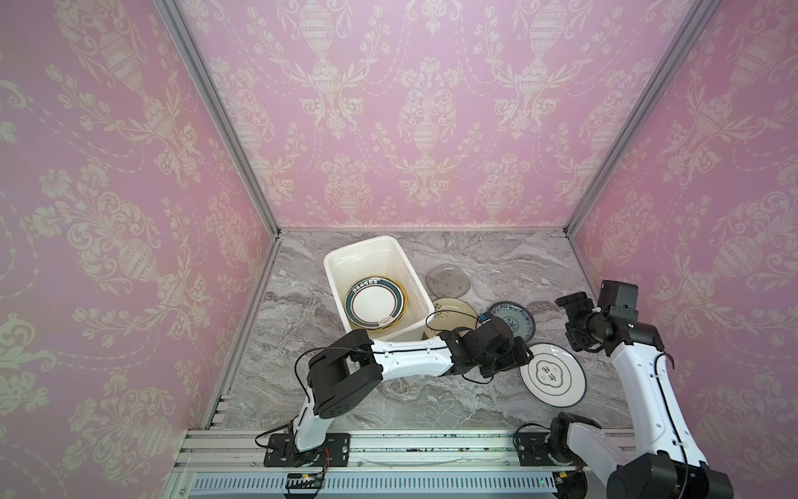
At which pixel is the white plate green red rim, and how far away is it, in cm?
(374, 302), 98.3 cm
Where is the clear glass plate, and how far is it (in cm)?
(444, 280), 108.2 cm
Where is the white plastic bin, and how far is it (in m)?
(380, 293), 0.998 m
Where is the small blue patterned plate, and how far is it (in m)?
(523, 322), 0.974 m
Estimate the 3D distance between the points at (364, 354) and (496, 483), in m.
0.501
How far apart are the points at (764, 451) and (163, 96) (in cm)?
147.5
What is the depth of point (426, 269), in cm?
110.8
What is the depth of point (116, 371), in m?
0.599
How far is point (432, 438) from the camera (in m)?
0.787
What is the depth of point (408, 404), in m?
0.827
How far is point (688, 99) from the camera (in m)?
0.762
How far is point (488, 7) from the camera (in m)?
0.722
